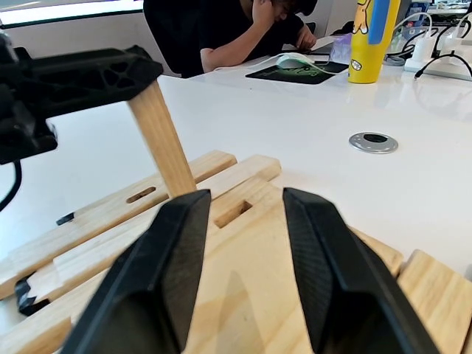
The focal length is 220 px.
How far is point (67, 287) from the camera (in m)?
0.146
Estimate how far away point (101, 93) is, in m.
0.121
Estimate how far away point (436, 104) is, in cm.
38.8
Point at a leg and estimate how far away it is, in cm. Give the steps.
Location: (161, 144)
Edge pixels: (147, 146), (177, 134)
Span in pixels = √((177 − 147)² + (146 − 134)²) = 32 px
Real span ≈ 2.3 cm
Distance from the camera = focal length × real span / span in pixels = 220 × 2.3 / 32 = 15.8 cm
